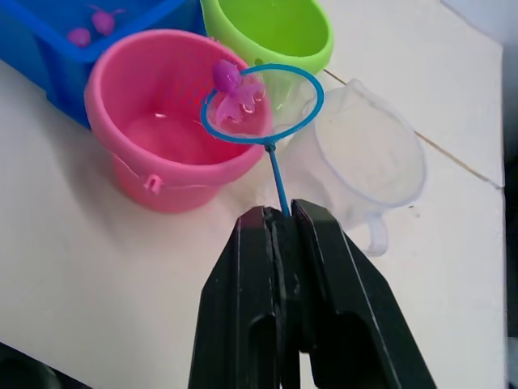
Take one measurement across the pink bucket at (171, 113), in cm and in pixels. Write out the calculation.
Physical span ~ 12.5 cm
Endpoints: (154, 30), (191, 208)
Apparent span = sqrt((191 - 154)**2 + (208 - 30)**2) = 182 px
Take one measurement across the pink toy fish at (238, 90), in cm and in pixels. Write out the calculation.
Physical span ~ 3.0 cm
Endpoints: (237, 67), (240, 119)
Apparent span = sqrt((240 - 237)**2 + (119 - 67)**2) = 52 px
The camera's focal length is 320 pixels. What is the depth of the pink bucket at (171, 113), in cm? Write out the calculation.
Distance = focal length * physical span / apparent span = 320 * 12.5 / 182 = 22.0 cm
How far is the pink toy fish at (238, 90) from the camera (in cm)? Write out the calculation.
Distance = focal length * physical span / apparent span = 320 * 3.0 / 52 = 18.5 cm
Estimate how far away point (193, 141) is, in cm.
26.1
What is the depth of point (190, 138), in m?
0.261
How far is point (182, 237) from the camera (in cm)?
23.4
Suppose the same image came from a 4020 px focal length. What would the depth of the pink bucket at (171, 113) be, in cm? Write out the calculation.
Distance = focal length * physical span / apparent span = 4020 * 12.5 / 182 = 276.1 cm
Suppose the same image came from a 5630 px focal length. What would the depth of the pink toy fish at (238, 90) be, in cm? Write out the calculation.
Distance = focal length * physical span / apparent span = 5630 * 3.0 / 52 = 324.8 cm
